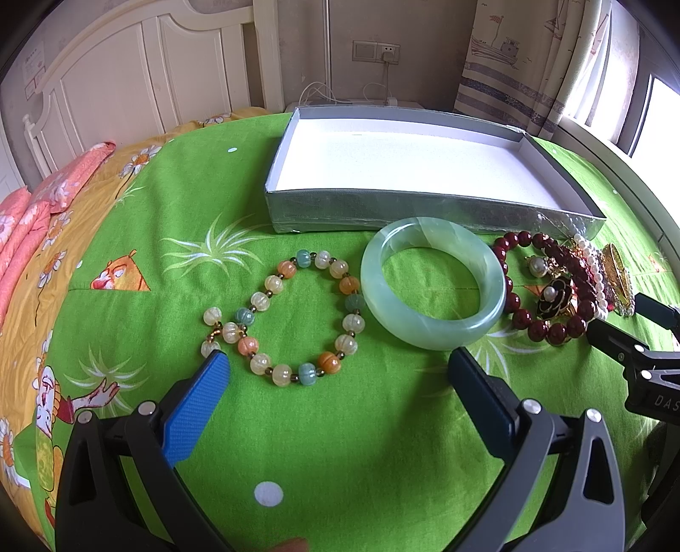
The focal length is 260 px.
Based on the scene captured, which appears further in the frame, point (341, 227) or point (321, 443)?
point (341, 227)

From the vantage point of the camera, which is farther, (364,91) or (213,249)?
(364,91)

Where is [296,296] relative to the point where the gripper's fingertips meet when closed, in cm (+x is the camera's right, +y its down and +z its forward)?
(-2.1, -2.6, 0.3)

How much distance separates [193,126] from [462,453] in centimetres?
104.5

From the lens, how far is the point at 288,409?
0.332ft

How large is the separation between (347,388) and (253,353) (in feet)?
0.15

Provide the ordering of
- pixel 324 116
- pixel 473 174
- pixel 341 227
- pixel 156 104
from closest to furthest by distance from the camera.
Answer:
pixel 341 227 → pixel 473 174 → pixel 324 116 → pixel 156 104

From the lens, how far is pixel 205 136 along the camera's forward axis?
282 millimetres

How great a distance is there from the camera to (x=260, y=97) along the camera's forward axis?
772mm

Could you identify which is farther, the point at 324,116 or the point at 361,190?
the point at 324,116

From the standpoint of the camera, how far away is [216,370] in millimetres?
96

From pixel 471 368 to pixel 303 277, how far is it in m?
0.09

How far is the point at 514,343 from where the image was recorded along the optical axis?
0.12 metres

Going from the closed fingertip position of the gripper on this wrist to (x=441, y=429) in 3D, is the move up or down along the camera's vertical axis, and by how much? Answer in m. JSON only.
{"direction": "down", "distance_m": 0.030}

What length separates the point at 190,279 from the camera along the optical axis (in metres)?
0.14

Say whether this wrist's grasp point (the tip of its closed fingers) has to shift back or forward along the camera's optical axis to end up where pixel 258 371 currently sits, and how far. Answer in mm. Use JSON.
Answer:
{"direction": "back", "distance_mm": 22}

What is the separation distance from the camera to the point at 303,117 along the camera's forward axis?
24.3 cm

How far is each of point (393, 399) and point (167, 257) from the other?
0.16 metres

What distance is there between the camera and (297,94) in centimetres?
78.7

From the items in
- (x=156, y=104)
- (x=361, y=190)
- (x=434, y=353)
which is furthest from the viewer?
(x=156, y=104)

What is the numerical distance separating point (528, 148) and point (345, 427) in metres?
0.36

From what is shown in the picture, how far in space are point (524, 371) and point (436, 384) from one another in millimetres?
52

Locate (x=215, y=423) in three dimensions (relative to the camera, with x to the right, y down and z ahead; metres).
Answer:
(-0.055, 0.064, 0.095)

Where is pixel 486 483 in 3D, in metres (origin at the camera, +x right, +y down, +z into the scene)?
(0.064, 0.089, 0.074)

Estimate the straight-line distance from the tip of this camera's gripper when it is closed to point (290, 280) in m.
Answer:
0.04

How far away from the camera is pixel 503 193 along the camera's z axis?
0.20 metres

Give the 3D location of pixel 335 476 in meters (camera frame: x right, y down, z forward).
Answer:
(-0.001, 0.079, 0.084)
